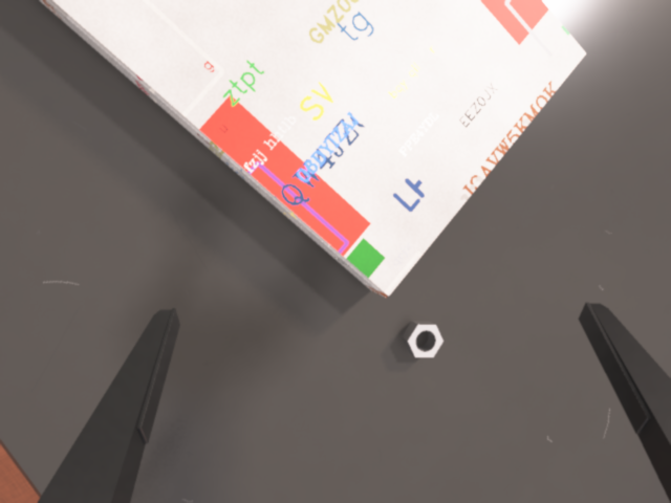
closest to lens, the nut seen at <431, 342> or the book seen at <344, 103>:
the book
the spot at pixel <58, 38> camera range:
6.5 inches
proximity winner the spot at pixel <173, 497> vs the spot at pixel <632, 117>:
the spot at pixel <173, 497>
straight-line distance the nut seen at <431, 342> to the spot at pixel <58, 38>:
6.6 inches
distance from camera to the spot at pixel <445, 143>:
7.2 inches
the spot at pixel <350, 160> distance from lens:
6.9 inches
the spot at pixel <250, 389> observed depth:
7.5 inches
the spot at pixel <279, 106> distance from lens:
6.6 inches
